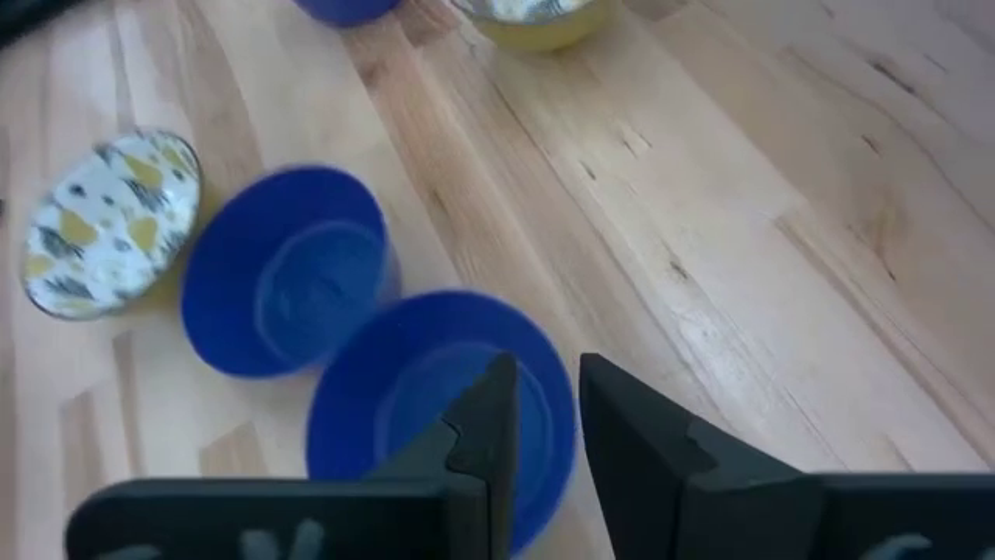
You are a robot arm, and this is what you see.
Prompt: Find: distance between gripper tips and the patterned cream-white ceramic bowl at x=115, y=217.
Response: The gap is 13.6 inches.

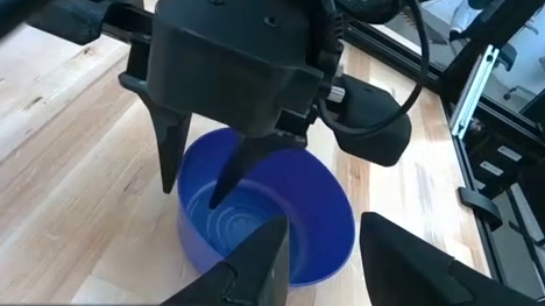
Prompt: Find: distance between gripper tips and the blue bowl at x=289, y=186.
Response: The gap is 7.2 inches.

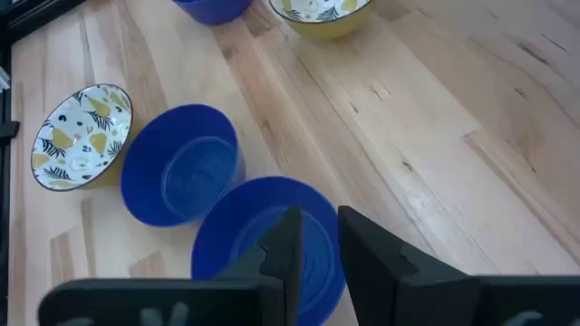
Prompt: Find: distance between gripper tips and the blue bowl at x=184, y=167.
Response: The gap is 9.3 inches.

